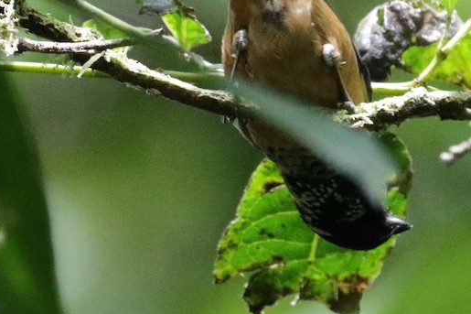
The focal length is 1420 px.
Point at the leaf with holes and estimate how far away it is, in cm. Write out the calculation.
Pixel: (298, 248)
Endpoints: (214, 268), (403, 213)
Apparent size = sqrt((403 - 214)^2 + (268 - 213)^2) = 197 px
True size: about 6.5 cm
Distance from the camera = focal length * true size / apparent size = 1420 * 6.5 / 197 = 46.9 cm
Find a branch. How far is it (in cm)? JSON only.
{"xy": [441, 101], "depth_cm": 41.3}
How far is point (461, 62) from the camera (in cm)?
45.4
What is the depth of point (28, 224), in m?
0.242
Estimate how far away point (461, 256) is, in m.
0.210
